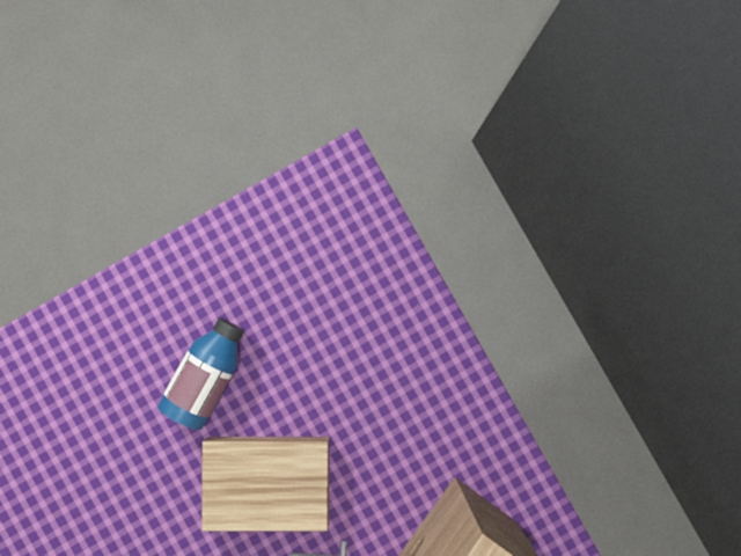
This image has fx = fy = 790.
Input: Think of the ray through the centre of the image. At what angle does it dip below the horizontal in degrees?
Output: 88°.
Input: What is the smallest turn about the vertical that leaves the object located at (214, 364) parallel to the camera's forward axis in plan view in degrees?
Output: 28°.
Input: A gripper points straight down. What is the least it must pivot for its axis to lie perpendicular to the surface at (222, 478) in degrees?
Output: 0°.
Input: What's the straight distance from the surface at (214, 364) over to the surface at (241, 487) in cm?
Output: 13 centimetres.
